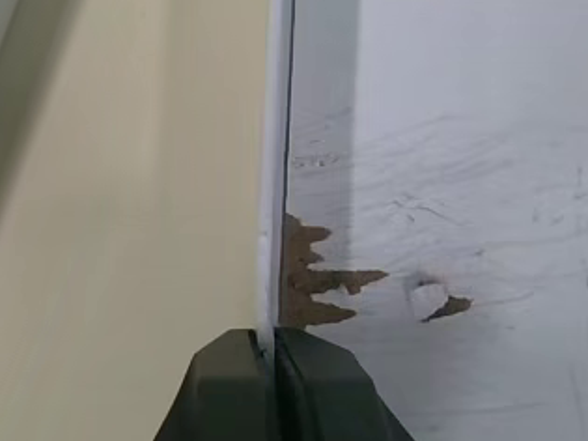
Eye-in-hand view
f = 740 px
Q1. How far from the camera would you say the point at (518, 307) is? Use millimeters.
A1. 111

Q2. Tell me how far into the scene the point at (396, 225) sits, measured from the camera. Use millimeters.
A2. 111

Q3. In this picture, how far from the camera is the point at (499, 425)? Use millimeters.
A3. 107

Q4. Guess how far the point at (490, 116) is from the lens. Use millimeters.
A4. 116

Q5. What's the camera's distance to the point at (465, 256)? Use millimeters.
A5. 111

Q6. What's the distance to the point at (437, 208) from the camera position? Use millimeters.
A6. 112

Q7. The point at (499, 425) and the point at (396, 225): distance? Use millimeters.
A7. 32

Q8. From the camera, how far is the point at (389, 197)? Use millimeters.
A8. 112

